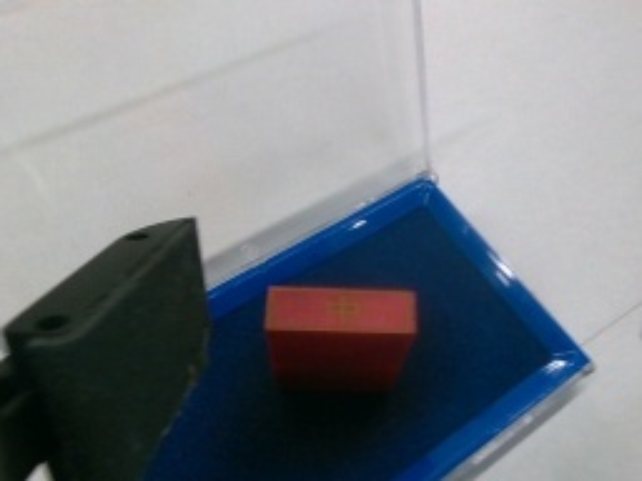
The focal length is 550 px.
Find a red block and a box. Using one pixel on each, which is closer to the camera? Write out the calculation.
Red block: at (342, 331), depth: about 12.0 cm
Box: at (76, 118), depth: about 20.4 cm
Compare the depths: 12.0 < 20.4
Closer: red block
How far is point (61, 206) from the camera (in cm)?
18.6
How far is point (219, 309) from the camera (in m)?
0.16
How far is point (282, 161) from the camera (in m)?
0.21
